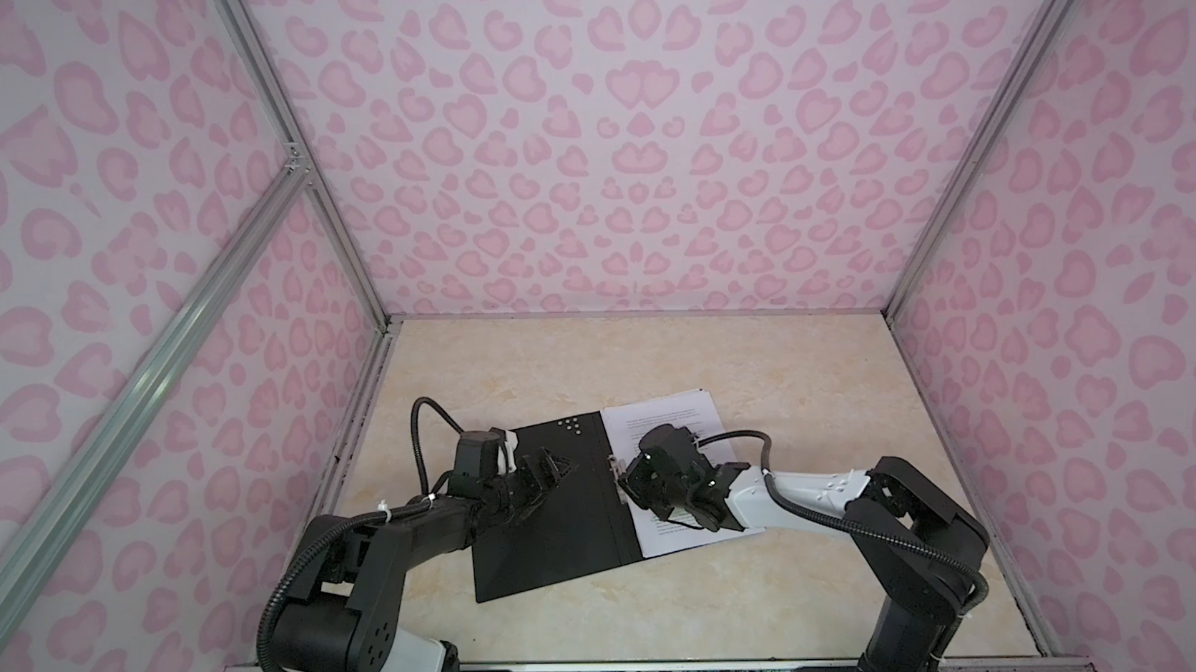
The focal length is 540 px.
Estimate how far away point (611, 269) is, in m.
1.181
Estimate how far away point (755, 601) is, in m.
0.836
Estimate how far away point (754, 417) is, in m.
1.068
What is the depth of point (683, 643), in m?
0.802
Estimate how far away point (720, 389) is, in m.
1.100
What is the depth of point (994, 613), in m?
0.825
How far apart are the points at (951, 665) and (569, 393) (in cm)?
76.1
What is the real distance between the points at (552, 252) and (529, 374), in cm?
26.5
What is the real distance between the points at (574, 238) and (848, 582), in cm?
80.4
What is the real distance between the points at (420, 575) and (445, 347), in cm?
50.1
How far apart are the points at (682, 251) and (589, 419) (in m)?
0.412
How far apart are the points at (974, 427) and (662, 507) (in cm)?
64.8
